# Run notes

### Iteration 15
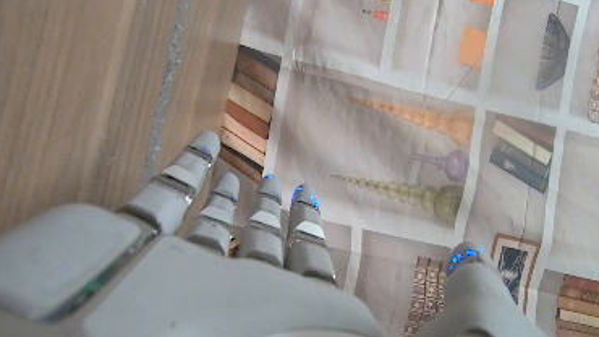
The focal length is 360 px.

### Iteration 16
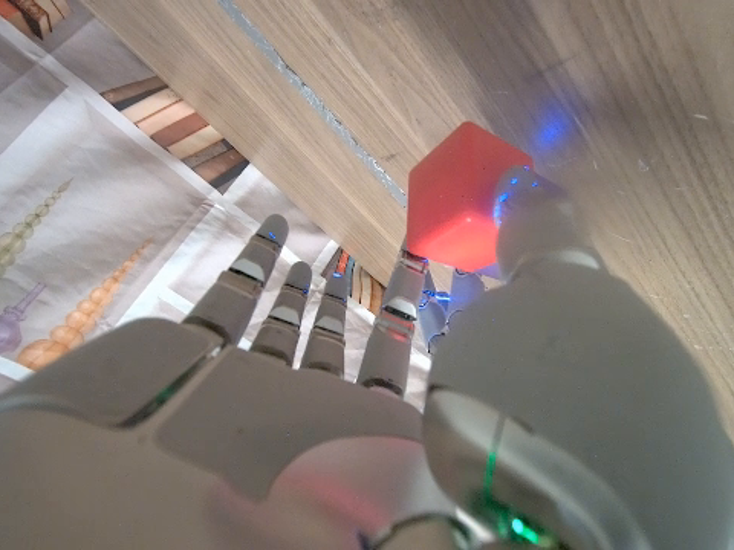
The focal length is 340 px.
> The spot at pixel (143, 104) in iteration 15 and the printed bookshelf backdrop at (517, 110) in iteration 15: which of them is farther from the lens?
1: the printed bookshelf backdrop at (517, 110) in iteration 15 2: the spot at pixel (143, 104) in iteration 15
1
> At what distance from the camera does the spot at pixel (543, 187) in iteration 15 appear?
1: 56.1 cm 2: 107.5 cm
1
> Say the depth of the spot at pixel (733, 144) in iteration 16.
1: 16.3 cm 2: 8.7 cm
1
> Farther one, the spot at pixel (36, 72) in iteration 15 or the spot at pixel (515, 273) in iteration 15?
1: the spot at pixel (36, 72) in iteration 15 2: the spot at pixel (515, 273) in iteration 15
2
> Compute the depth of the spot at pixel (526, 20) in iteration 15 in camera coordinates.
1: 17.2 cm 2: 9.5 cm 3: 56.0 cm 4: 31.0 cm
3
